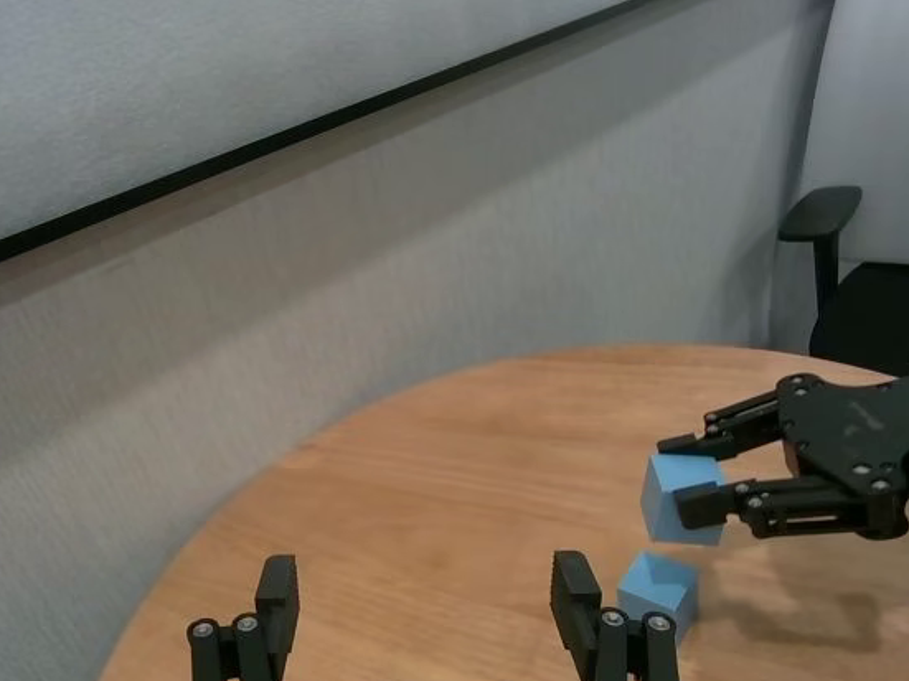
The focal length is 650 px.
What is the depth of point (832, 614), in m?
0.32
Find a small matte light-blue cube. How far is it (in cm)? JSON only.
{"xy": [657, 582], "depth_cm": 32.3}
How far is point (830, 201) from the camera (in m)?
1.11
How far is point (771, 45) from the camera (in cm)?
106.5
